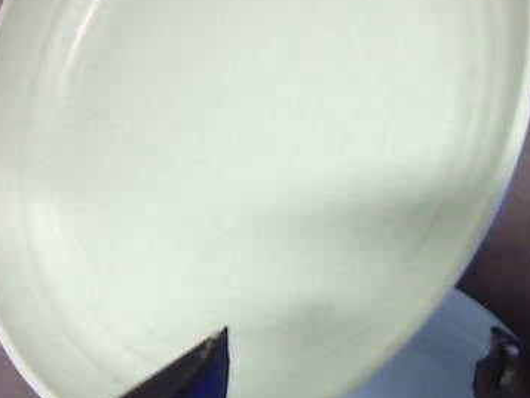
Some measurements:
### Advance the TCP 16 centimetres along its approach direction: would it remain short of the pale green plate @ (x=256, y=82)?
nope

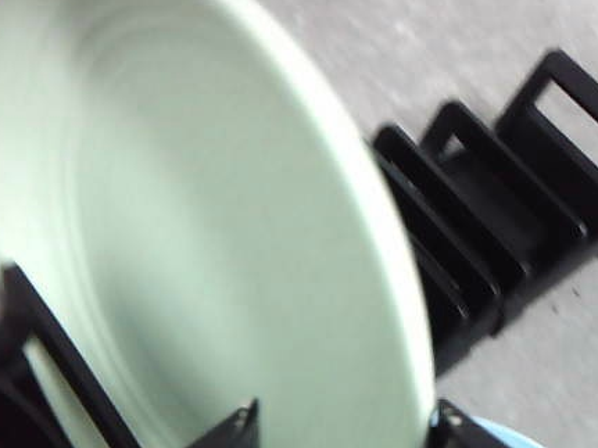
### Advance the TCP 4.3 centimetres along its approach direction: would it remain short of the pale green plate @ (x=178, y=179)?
yep

